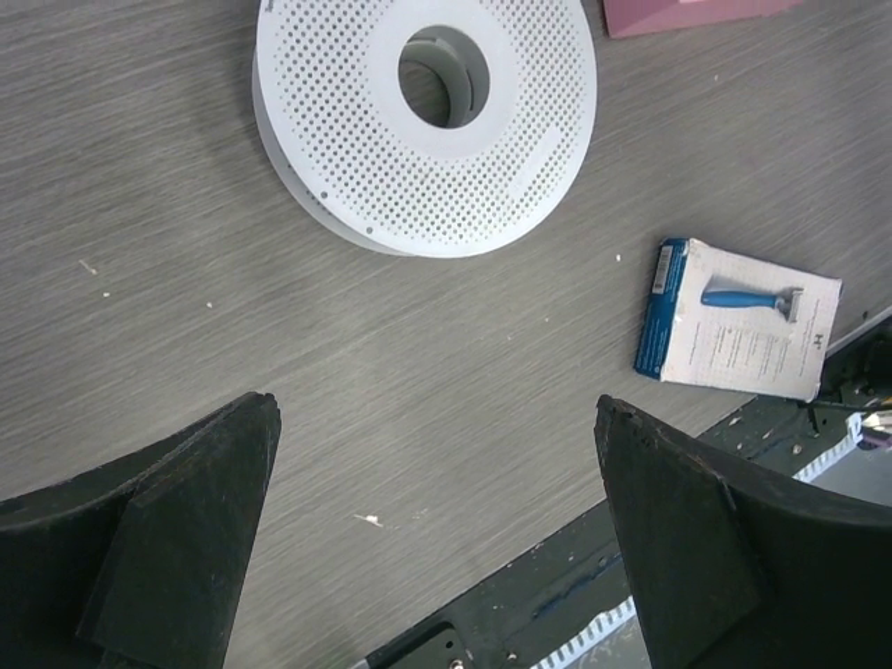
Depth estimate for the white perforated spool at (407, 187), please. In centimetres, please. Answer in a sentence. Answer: The range from the camera to the white perforated spool at (407, 187) is 30.1cm.
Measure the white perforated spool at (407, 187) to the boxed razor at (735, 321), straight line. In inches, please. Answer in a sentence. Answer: The direct distance between the white perforated spool at (407, 187) and the boxed razor at (735, 321) works out to 12.1in.
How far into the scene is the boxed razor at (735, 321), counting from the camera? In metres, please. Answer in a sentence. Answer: The boxed razor at (735, 321) sits 0.451m from the camera.
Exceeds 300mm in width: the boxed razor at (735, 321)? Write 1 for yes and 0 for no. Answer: 0
